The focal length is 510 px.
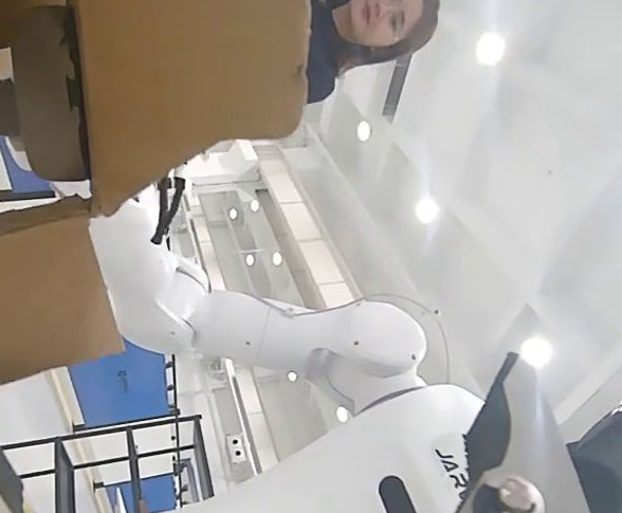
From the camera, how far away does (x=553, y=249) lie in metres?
4.561

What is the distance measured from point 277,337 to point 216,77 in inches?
21.65

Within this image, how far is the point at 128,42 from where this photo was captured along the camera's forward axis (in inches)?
4.26

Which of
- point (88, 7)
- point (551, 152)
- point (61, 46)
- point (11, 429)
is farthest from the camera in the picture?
point (551, 152)

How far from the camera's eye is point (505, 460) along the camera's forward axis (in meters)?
0.093

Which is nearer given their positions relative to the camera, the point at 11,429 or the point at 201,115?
the point at 201,115

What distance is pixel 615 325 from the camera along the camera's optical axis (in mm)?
4224

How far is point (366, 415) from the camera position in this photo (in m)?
0.524

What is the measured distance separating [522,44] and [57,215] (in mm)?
5095

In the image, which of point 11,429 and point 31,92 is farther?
point 11,429

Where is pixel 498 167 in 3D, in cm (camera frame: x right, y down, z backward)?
(164.6, -76.8, -486.8)

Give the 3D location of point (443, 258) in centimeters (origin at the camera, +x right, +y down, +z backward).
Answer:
(134.3, 3.5, -544.2)

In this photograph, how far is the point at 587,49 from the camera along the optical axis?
419.4 cm

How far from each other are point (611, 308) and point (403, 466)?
443.5cm

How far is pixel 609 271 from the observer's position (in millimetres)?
4234

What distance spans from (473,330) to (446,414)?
16.309 feet

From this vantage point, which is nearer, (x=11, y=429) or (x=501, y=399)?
(x=501, y=399)

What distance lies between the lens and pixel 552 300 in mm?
4620

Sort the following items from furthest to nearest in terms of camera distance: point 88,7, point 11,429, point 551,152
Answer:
1. point 551,152
2. point 11,429
3. point 88,7

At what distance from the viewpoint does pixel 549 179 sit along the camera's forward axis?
449.9 cm

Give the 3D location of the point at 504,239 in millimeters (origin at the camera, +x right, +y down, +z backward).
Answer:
(1715, -137, -4844)

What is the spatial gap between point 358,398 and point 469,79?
4880 mm
